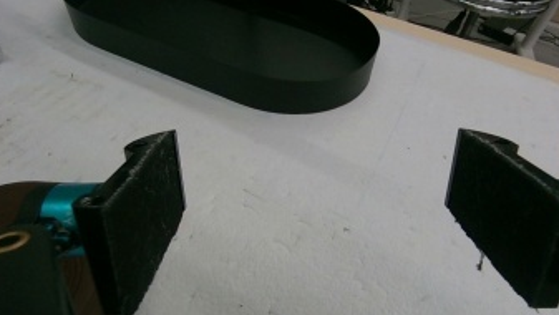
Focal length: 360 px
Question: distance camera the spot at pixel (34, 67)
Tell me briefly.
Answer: The spot at pixel (34, 67) sits about 29.0 cm away.

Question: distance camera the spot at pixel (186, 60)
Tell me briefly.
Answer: The spot at pixel (186, 60) sits about 27.3 cm away.

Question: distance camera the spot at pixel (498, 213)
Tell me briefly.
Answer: The spot at pixel (498, 213) sits about 8.9 cm away.

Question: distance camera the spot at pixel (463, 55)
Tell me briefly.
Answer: The spot at pixel (463, 55) sits about 35.6 cm away.

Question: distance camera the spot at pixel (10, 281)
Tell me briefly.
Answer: The spot at pixel (10, 281) sits about 5.4 cm away.

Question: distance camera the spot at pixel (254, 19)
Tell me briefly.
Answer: The spot at pixel (254, 19) sits about 37.4 cm away.

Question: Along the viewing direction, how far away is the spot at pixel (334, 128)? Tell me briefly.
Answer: Roughly 26.4 cm.

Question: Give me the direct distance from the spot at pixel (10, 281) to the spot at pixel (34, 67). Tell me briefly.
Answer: Looks like 29.6 cm.

